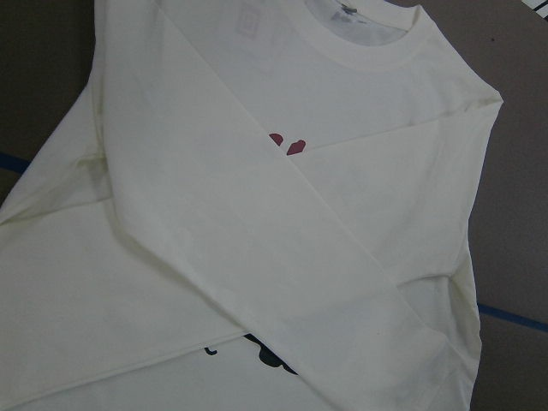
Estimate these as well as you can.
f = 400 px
larger camera distance the surface at (523, 13) or the surface at (125, 126): the surface at (523, 13)
larger camera distance the surface at (22, 205) or the surface at (414, 323): the surface at (414, 323)
larger camera distance the surface at (360, 318) or the surface at (476, 44): the surface at (476, 44)
sensor-to-surface at (155, 307) distance: 30.8 cm
